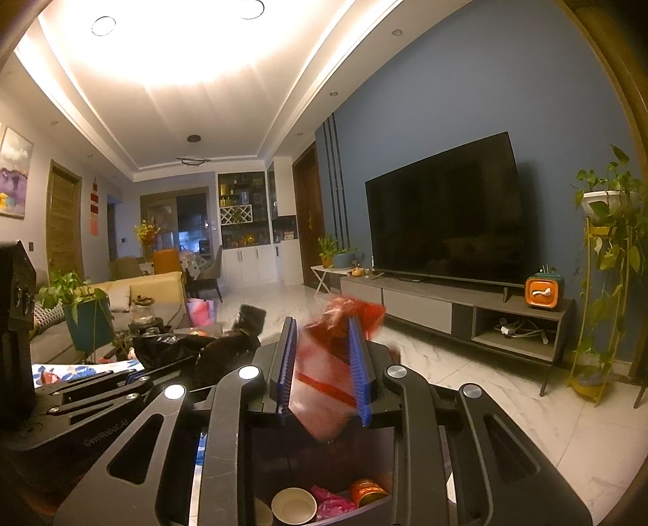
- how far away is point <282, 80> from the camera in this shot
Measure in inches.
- It's 89.1 inches away.
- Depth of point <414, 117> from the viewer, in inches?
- I'd say 66.0 inches.
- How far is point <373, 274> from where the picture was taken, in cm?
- 232.8 centimeters, roughly.
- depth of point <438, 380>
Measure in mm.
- The depth is 1091 millimeters.
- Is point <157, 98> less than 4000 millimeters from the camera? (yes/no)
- Yes.
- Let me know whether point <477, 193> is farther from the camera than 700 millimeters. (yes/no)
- Yes.
